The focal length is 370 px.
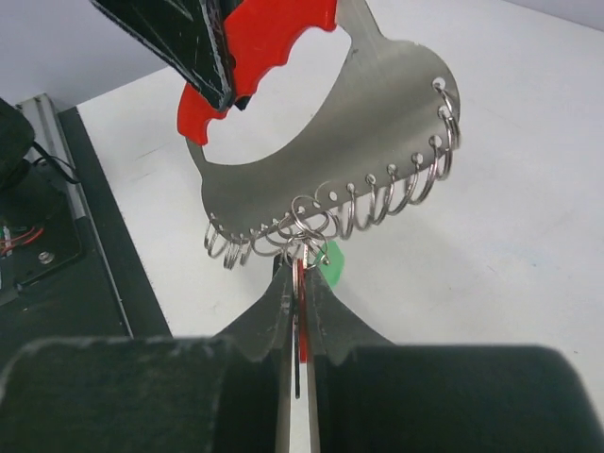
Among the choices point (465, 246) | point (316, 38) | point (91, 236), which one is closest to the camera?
point (465, 246)

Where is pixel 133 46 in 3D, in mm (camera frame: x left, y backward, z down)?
(309, -664, -336)

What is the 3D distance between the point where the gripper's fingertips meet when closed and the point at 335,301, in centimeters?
4.6

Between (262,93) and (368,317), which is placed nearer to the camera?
(368,317)

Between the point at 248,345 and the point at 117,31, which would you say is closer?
the point at 248,345

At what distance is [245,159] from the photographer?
0.457 meters

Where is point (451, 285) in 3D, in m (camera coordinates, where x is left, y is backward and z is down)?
(-0.130, -0.321, 0.047)

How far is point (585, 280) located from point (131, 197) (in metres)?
0.473

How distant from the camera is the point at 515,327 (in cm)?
29.2

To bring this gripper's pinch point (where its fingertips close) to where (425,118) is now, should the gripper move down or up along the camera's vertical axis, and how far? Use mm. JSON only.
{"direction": "up", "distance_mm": 56}

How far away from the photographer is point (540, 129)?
429 millimetres

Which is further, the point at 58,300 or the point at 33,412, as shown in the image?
the point at 58,300

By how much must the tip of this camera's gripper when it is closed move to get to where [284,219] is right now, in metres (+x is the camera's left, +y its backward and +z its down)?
(0.008, -0.027, -0.023)

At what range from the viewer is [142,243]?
39.4 cm

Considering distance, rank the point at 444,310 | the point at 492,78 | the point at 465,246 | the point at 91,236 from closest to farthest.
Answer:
the point at 444,310 → the point at 465,246 → the point at 91,236 → the point at 492,78

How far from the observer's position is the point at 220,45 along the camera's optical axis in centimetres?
14.8

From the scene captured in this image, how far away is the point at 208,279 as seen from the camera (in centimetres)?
35.5

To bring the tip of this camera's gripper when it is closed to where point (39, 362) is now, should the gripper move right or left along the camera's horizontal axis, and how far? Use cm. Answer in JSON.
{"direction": "left", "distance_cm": 2.2}

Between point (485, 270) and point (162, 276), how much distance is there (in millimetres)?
304

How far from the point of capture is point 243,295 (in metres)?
0.340

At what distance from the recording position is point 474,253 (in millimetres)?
338

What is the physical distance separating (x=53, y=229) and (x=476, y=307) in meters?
0.444

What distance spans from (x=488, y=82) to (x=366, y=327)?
52.5 cm

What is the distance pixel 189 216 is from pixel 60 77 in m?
0.446

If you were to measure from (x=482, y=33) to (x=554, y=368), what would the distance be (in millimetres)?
690

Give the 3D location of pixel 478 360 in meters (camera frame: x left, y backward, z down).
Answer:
(-0.016, -0.033, 0.012)

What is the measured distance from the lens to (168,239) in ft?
1.288
